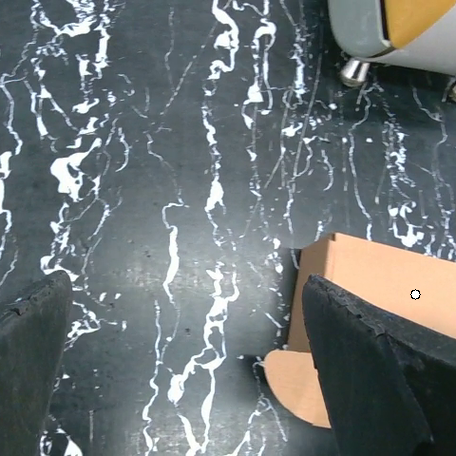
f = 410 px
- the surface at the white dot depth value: 31.7 cm
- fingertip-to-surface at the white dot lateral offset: 17.5 cm right
